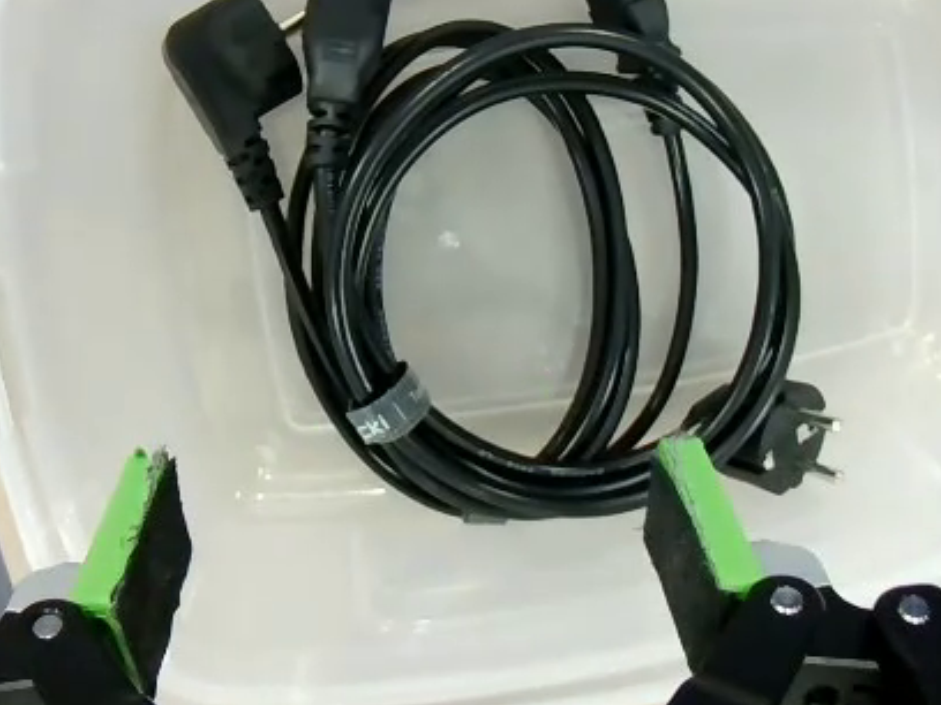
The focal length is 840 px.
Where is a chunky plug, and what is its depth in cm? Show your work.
Position in the image: (227, 54)
Endpoints: (201, 126), (298, 68)
Size in the image = sqrt((298 - 201)**2 + (126 - 68)**2) = 113 px
True size ~ 3.2 cm
Depth = focal length * true size / size in the image = 840 * 3.2 / 113 = 23.8 cm
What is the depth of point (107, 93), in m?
0.221
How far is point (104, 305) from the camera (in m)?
0.217
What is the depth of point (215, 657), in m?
0.192
